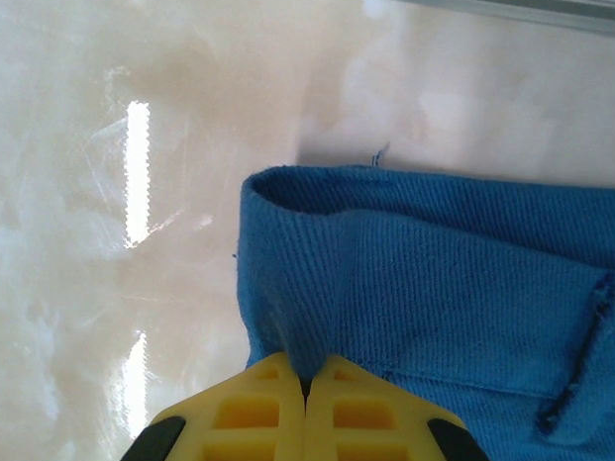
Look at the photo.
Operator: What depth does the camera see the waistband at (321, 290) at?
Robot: approximately 81 mm
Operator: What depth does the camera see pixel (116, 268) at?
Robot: approximately 106 mm
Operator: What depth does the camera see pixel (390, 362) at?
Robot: approximately 105 mm
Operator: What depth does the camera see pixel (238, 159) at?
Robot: approximately 97 mm
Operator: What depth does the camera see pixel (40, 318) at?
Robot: approximately 110 mm
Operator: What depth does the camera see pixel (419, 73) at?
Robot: approximately 91 mm
